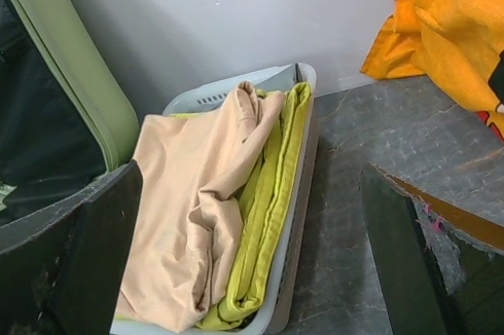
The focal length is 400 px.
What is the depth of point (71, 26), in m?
0.540
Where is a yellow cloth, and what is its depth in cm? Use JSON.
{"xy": [264, 199], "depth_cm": 39.5}
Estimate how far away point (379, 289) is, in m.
0.407
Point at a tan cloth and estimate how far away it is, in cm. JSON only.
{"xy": [193, 158], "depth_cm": 49.6}
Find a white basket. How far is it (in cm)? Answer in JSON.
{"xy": [264, 323], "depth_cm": 33.5}
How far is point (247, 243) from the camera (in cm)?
36.0
